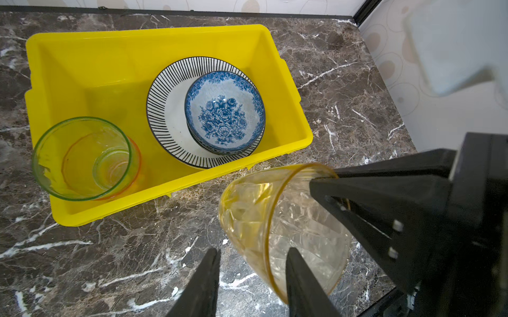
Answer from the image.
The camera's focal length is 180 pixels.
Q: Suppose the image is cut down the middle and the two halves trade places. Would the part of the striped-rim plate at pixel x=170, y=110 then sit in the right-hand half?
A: yes
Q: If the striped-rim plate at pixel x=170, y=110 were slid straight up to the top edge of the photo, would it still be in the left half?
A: yes
